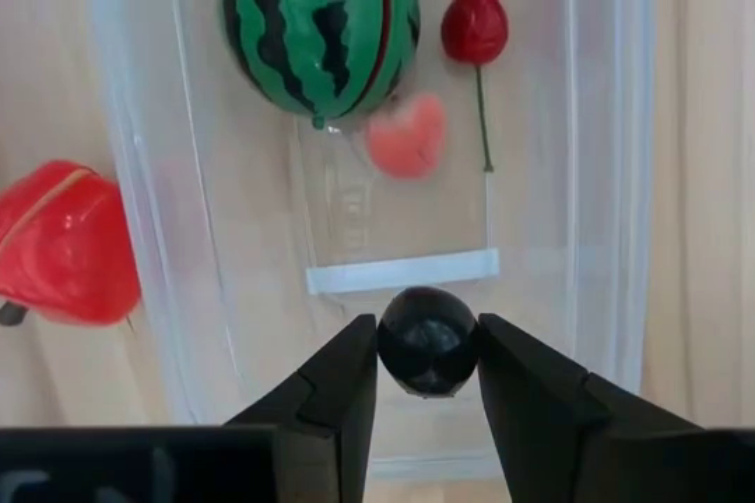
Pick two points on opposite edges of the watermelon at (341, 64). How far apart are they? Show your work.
Actual size ≈ 5.2 cm
Endpoints: (239, 64), (408, 64)
Size in pixels = 408 - 239 = 169 px
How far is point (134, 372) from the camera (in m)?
0.210
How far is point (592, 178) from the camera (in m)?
0.184
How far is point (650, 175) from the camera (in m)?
0.183
